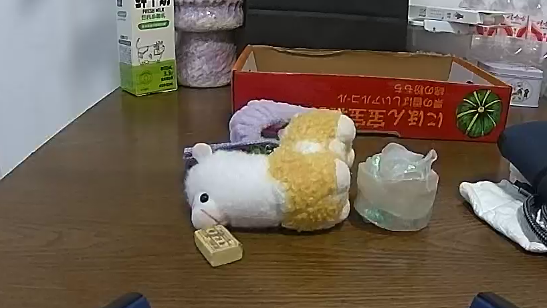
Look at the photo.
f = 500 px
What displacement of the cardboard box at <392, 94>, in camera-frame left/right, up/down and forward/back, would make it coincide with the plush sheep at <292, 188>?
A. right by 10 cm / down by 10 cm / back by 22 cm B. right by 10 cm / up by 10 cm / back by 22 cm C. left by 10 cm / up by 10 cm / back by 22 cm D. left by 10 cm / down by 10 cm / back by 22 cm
D. left by 10 cm / down by 10 cm / back by 22 cm
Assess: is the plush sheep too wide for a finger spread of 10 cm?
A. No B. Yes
A. No
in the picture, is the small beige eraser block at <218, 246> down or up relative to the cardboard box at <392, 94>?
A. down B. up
A. down
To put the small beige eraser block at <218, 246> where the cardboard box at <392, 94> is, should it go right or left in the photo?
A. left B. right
B. right
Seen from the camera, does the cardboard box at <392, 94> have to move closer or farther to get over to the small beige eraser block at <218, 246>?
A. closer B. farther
A. closer
